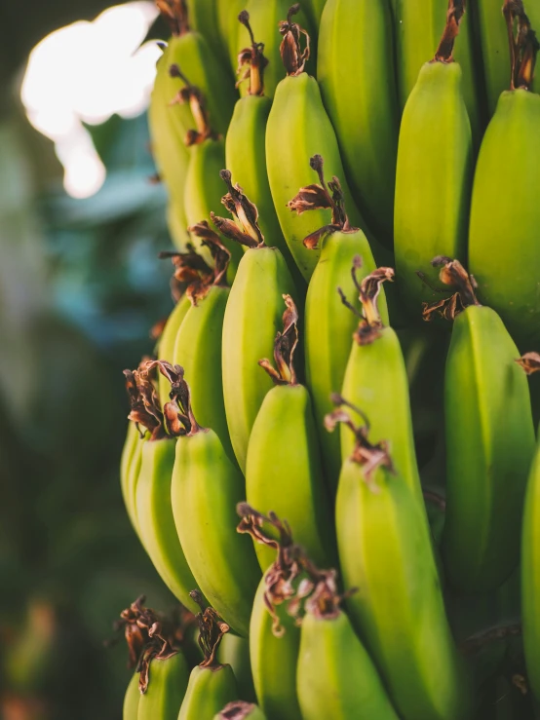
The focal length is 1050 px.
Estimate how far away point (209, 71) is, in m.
0.529
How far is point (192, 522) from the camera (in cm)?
42.4
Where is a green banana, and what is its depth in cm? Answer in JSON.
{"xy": [330, 307], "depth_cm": 41.6}
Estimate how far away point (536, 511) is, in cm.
37.3
